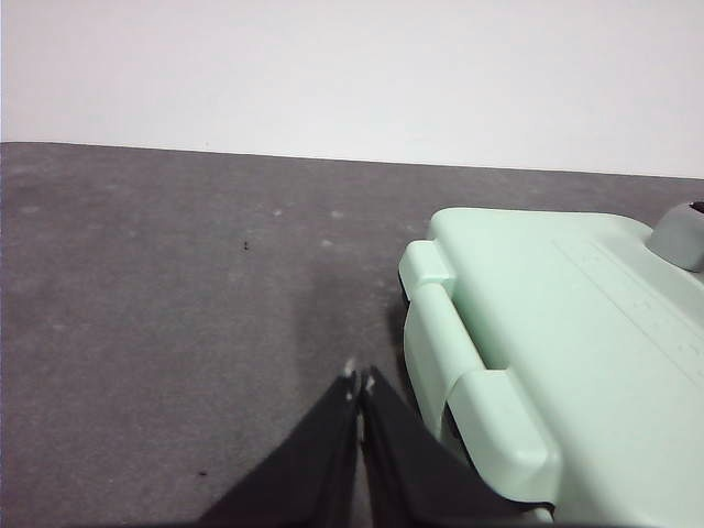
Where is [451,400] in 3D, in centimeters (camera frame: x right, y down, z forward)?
(4.0, 6.0, 21.9)

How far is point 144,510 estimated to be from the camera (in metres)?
0.23

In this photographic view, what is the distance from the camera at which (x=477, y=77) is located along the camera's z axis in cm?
69.4

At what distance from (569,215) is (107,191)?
1.510 feet

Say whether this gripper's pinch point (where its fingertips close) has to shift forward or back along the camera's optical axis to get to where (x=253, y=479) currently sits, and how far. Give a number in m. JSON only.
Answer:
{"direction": "back", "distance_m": 0.048}

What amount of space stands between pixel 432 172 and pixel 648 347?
20.23 inches

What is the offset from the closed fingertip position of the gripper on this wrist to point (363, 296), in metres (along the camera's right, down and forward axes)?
(0.002, -0.004, 0.285)

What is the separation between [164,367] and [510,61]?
0.61 metres

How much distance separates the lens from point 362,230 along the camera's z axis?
0.52m

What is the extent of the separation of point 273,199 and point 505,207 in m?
0.28

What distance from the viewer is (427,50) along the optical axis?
2.188 feet

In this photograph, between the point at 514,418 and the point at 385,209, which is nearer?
the point at 514,418

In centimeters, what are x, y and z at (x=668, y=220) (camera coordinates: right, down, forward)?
(18.9, -2.7, 30.8)

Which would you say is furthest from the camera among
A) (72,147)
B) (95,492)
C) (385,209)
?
(72,147)

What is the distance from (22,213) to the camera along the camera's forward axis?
1.558ft

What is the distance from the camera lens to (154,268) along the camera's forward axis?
412 mm

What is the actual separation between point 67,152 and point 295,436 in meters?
0.68

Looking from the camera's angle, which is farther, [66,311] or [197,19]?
[197,19]

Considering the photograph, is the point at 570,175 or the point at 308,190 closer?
the point at 308,190

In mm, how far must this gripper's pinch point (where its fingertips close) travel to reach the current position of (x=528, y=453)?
90

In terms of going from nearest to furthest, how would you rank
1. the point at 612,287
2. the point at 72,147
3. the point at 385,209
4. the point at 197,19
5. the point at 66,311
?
the point at 612,287
the point at 66,311
the point at 385,209
the point at 197,19
the point at 72,147

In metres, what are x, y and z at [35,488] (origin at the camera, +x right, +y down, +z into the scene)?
(-0.153, 0.106, 0.235)

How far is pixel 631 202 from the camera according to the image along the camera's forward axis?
0.67 metres

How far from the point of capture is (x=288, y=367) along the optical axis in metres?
0.33

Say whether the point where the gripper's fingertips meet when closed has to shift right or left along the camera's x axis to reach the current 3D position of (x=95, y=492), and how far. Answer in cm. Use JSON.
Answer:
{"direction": "left", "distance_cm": 12.6}

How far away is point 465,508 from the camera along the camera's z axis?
0.221 feet

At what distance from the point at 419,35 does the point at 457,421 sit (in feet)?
1.90
